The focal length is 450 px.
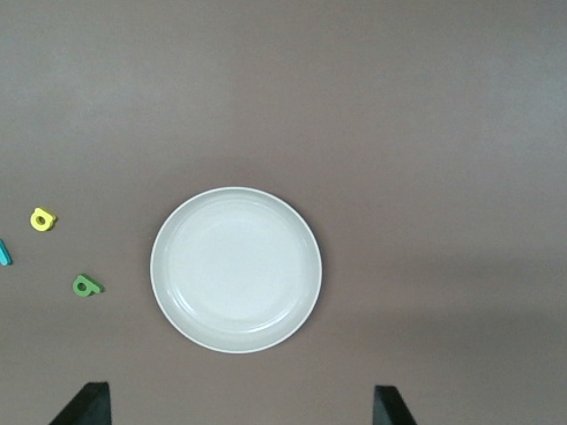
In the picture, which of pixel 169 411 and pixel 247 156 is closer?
pixel 247 156

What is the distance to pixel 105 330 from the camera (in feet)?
1.809

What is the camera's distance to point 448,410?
1.811 ft

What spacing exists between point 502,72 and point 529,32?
0.048m

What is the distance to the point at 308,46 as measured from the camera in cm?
50.4

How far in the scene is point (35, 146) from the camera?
52.4cm

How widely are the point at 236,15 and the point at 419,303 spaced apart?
0.394 m

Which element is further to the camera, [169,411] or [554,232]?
[169,411]

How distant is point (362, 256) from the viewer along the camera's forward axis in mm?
532

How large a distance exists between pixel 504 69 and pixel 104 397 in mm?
520

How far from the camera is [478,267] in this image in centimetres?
53.0

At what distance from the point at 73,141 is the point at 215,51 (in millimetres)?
197

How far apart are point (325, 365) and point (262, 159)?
264mm

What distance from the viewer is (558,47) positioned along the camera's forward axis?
0.499 m

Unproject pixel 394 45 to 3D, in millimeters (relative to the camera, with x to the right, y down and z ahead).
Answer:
(122, -184, 502)

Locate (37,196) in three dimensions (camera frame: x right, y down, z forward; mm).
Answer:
(-297, -19, 532)

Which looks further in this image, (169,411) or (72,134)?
(169,411)

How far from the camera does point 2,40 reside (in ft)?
1.675

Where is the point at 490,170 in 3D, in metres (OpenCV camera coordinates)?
(0.237, -0.048, 0.517)

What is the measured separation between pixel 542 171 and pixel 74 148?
54.3 cm

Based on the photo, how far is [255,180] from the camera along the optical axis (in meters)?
0.524
